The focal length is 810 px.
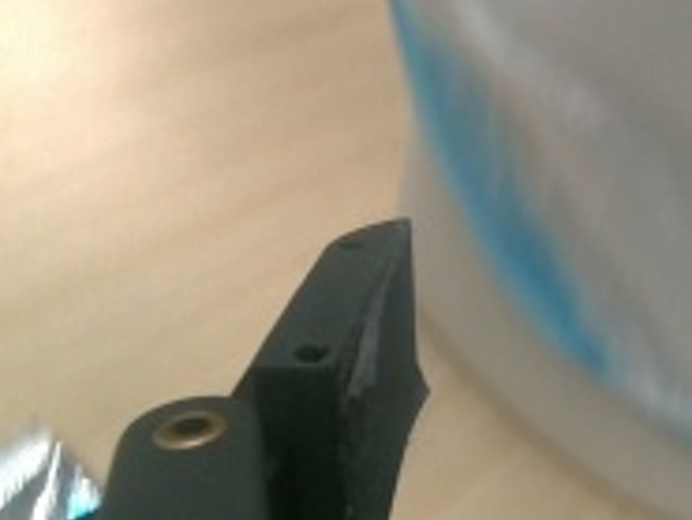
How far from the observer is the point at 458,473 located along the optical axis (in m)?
0.250

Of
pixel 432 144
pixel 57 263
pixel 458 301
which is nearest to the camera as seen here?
pixel 432 144

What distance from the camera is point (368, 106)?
36.5 centimetres

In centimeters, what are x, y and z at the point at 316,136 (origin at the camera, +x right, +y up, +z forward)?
(-1.1, 5.2, 34.7)

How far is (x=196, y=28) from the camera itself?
389 millimetres

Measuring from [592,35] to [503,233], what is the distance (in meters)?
0.068

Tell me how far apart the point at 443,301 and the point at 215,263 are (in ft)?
0.269

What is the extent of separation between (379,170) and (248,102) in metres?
0.065

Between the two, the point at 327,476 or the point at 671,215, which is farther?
the point at 671,215

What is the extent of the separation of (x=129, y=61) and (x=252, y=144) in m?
0.071

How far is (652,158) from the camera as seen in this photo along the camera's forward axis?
5.92 inches

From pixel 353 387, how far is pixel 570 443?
19.1 centimetres

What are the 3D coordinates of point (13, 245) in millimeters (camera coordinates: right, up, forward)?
(-107, 5, 295)

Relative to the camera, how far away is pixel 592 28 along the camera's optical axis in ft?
0.478

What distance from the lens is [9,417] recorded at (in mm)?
253

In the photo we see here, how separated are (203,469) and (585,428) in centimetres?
19.6

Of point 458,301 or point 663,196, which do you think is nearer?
point 663,196

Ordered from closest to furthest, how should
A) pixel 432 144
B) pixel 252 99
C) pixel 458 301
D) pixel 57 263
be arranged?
1. pixel 432 144
2. pixel 458 301
3. pixel 57 263
4. pixel 252 99

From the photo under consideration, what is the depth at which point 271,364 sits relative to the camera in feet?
0.250

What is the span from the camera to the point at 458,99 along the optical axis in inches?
7.74

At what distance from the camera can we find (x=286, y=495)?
0.078m

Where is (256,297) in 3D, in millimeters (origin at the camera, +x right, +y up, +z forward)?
(-29, -13, 289)

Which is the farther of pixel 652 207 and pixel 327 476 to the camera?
pixel 652 207
